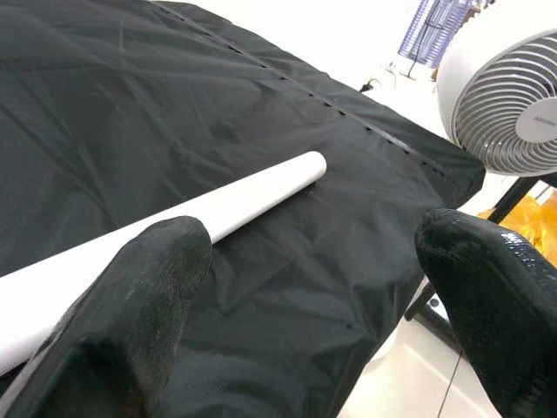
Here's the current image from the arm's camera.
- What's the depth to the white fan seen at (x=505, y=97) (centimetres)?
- Close to 43.1 cm.
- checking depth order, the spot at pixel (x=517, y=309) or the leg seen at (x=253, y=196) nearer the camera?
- Looks like the spot at pixel (x=517, y=309).
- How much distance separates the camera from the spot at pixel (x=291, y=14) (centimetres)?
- 86.2 cm, roughly.
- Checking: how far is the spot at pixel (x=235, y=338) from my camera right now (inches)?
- The depth is 7.1 in.
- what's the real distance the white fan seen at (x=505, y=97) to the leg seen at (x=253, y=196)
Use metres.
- 0.372 m
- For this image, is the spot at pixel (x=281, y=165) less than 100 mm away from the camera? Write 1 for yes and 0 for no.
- 0
